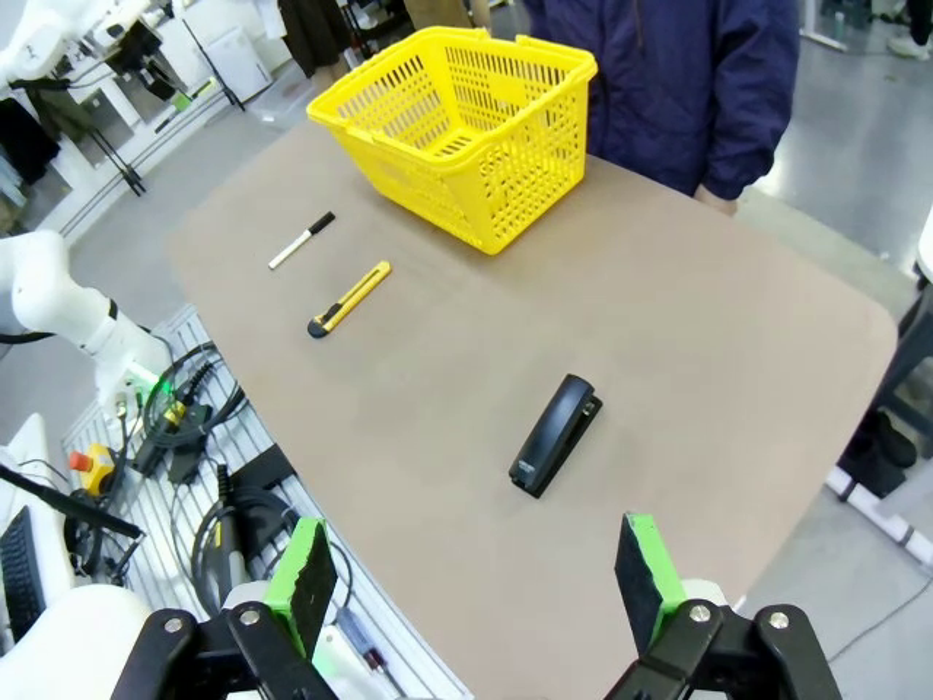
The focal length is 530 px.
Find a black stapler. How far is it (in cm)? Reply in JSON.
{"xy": [575, 404], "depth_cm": 48.2}
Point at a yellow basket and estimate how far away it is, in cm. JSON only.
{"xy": [461, 123], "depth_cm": 83.6}
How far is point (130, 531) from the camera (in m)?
0.667
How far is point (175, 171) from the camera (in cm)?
351.0
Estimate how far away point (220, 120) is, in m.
3.763
